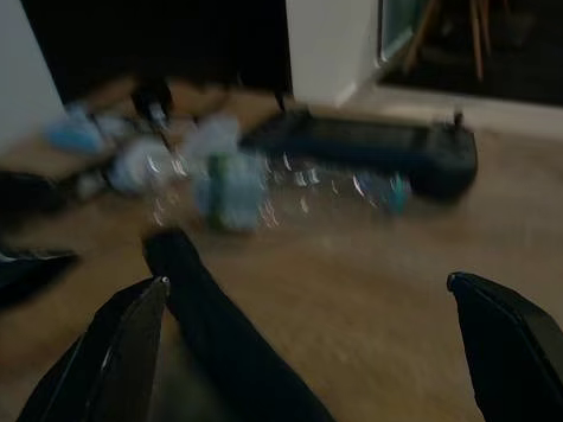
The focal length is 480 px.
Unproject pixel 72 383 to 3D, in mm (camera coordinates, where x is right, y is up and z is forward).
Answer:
(-31, -25, 70)

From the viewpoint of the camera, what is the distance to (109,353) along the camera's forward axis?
0.249ft

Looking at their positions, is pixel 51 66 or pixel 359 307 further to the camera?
pixel 51 66

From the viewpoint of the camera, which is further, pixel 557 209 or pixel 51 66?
pixel 51 66

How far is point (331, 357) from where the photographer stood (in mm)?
285

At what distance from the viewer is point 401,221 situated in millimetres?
378

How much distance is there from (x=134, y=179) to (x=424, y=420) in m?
0.29

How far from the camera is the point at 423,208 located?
389 mm

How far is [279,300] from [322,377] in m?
0.07

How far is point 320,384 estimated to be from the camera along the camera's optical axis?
10.69 inches

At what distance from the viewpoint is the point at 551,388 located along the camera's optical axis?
2.84 inches

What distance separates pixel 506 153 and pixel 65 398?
1.470 feet

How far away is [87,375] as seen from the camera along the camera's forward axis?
2.82 inches

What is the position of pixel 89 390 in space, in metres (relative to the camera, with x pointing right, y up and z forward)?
(-0.028, -0.026, 0.069)

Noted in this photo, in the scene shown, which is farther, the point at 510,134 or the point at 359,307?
the point at 510,134

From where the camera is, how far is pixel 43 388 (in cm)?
7.1

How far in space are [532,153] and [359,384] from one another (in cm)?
29.0
